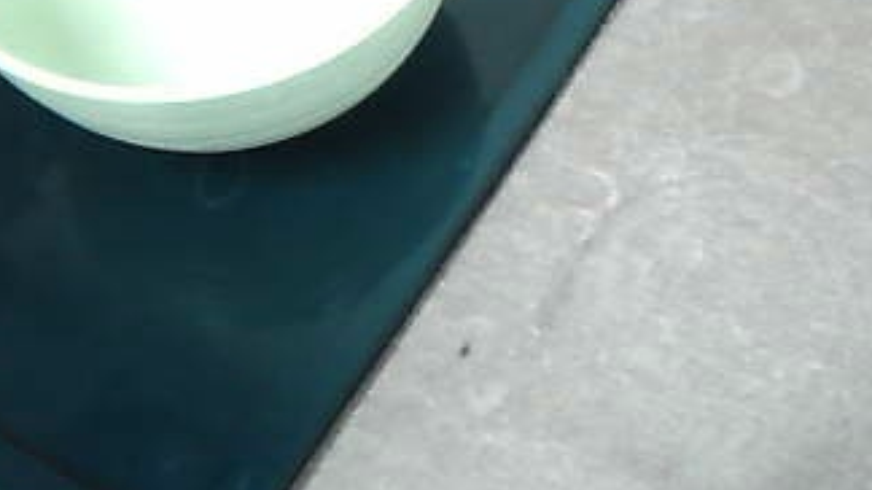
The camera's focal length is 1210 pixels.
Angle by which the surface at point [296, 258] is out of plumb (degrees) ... 89
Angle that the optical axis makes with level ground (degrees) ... 61
